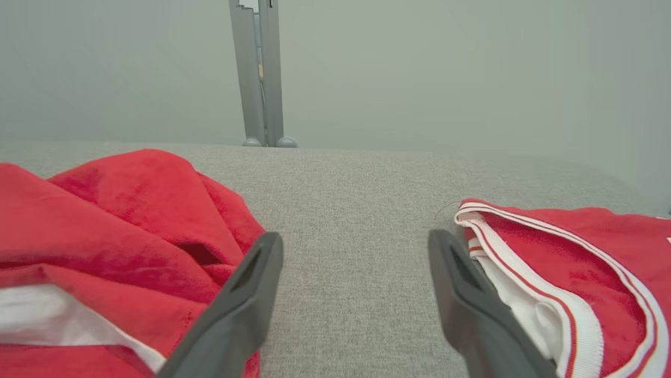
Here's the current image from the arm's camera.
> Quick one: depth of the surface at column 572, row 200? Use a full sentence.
Along the camera's viewing axis, the surface at column 572, row 200 is 335 millimetres out.
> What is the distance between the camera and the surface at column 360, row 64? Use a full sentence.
In this image, the depth of the surface at column 360, row 64 is roughly 661 millimetres.
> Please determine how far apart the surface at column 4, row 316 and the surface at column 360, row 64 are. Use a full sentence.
A straight line from the surface at column 4, row 316 to the surface at column 360, row 64 would be 603 millimetres long.
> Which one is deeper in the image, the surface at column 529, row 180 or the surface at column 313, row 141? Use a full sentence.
Ranking the surface at column 313, row 141 and the surface at column 529, row 180 by depth, the farther comes out as the surface at column 313, row 141.
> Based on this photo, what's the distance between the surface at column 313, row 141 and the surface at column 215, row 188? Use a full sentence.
The surface at column 313, row 141 and the surface at column 215, row 188 sit about 522 millimetres from each other.
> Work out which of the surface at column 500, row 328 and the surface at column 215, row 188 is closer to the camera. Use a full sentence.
Measured from the camera, the closer of the surface at column 500, row 328 and the surface at column 215, row 188 is the surface at column 500, row 328.
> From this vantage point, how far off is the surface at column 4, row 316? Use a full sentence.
As far as I can tell, the surface at column 4, row 316 is 163 millimetres from the camera.
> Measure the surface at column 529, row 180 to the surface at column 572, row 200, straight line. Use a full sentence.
The segment joining the surface at column 529, row 180 and the surface at column 572, row 200 has a length of 48 millimetres.
